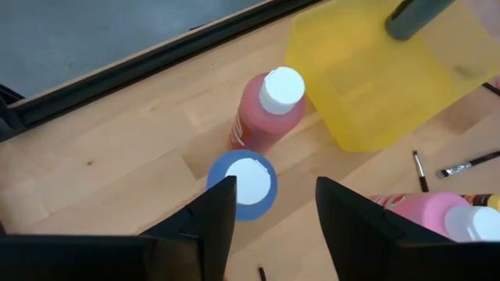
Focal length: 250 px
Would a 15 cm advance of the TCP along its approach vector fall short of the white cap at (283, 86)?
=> no
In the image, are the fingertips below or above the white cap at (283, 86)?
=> below
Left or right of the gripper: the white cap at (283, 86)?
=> right
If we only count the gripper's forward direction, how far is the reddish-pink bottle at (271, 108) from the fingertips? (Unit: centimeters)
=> about 7.9 cm
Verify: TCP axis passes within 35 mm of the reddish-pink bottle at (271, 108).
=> yes
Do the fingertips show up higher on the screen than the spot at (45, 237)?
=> yes
